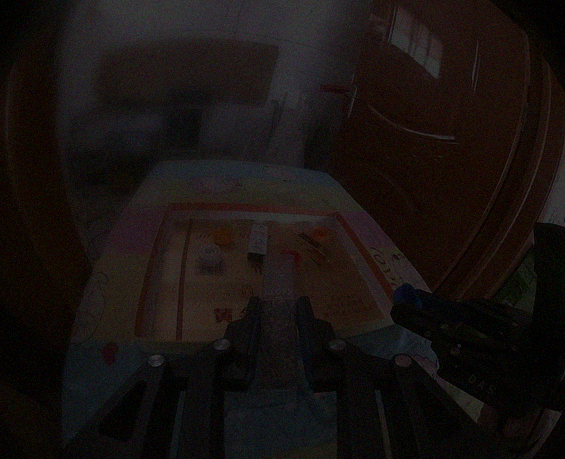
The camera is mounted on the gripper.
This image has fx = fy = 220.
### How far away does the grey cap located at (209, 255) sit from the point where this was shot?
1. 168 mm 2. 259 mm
2

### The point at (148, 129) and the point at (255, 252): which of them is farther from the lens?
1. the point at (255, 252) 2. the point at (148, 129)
2

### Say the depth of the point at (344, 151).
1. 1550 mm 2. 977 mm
2

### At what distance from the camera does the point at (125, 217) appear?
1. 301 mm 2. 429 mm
1

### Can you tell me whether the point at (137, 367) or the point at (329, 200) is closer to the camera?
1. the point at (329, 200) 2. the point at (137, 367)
2

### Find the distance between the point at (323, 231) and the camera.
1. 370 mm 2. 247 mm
1

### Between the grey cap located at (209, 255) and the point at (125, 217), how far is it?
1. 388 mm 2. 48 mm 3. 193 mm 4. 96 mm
3

